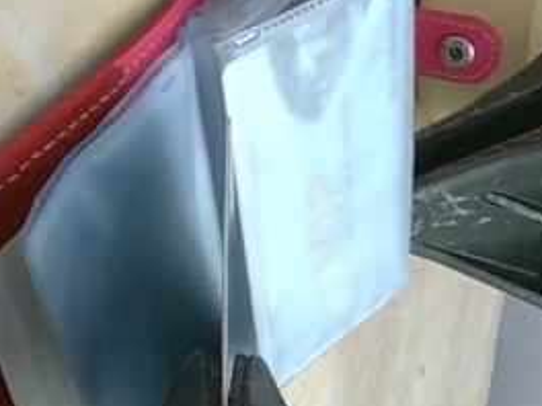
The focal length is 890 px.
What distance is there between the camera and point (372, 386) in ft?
1.200

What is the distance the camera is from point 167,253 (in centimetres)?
16.4

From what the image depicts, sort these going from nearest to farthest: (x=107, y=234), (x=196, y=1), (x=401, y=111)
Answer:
1. (x=107, y=234)
2. (x=196, y=1)
3. (x=401, y=111)

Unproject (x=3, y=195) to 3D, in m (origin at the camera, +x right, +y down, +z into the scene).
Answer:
(-0.040, -0.001, 0.131)

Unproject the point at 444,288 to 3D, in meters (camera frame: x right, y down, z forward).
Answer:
(0.093, 0.046, 0.482)

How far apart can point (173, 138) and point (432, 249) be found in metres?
0.115

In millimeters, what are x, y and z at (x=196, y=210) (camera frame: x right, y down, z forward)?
(-15, 2, 172)

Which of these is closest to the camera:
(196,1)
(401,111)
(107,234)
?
(107,234)

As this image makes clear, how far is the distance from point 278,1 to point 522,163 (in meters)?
0.094

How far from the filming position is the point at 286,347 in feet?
0.684

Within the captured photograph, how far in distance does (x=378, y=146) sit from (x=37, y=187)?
94 millimetres

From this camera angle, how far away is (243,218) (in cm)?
18.2

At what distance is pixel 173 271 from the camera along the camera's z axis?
0.166 meters

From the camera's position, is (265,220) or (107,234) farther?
(265,220)

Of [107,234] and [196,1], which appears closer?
[107,234]

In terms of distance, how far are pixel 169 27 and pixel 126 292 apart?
5.2 cm

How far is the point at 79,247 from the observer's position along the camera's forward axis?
14.0cm

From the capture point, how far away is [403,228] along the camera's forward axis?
23.0 cm

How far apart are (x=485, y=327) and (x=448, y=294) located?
17.4 centimetres

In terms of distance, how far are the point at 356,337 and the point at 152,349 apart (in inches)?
7.13

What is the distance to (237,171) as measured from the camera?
177 mm

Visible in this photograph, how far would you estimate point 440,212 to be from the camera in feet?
0.829
